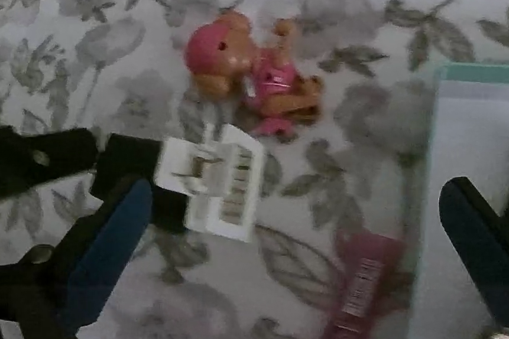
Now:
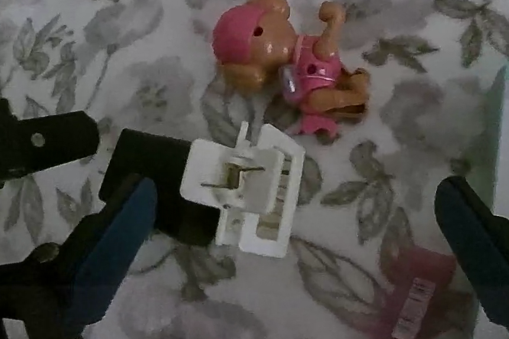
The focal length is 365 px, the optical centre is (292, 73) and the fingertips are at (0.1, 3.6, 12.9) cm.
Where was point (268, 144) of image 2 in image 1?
[230, 141]
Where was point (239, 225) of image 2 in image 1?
[205, 210]
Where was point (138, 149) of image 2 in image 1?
[125, 151]
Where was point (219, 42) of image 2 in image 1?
[191, 57]
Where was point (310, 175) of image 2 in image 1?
[271, 171]
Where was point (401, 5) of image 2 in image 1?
[355, 17]
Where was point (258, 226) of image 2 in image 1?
[224, 212]
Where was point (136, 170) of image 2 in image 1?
[126, 171]
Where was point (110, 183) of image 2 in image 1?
[103, 184]
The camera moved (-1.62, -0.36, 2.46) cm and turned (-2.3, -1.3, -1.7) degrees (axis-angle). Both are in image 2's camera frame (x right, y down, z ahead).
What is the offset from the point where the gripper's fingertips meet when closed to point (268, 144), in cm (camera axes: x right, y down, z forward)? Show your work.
Same point in image 1: (230, 141)
Lens distortion: small
With the camera's turn undone = (230, 141) rotated by (2.3, 1.3, 1.7) degrees = (237, 124)
Disparity in x = 237 - 268 = -31 px
Pixels from centre = 237 - 292 = -55 px
Depth = (focal length * move right - pixels from centre * move ahead) / disparity = (365 * (-1.62) - (-55) * 2.46) / (-31) = (-591.3 - (-135.3)) / (-31) = -456 / (-31) = 14.7 cm
Right of the camera = (x - centre x) * depth / focal length = (268 - 292) * 14.7 / 365 = -1.0 cm
Down from the camera = (y - centre y) * depth / focal length = (144 - 73) * 14.7 / 365 = 2.9 cm
Offset = (right, down, depth) - fingertips = (-1.0, 2.9, 14.7) - (0.1, 3.6, 12.9) = (-1.1, -0.7, 1.8) cm
Would the fingertips close on that exact spot? no
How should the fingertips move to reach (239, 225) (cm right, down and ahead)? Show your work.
Same point in image 1: (205, 210)
Lens distortion: large, but it has little effect on this depth
With the camera's turn undone = (205, 210) rotated by (2.3, 1.3, 1.7) degrees = (211, 190)
Disparity in y = 190 - 225 = -35 px
Pixels from centre = 190 - 73 = 117 px
Depth = (focal length * move down - pixels from centre * move ahead) / disparity = (365 * (-0.36) - 117 * 2.46) / (-35) = (-131.4 - 287.82) / (-35) = -419.22 / (-35) = 12.0 cm
Right of the camera ≈ -1.9 cm
Down from the camera ≈ 5.4 cm
Offset = (right, down, depth) - fingertips = (-1.9, 5.4, 12.0) - (0.1, 3.6, 12.9) = (-2.0, 1.8, -0.9) cm
Would the fingertips close on that exact spot? maybe
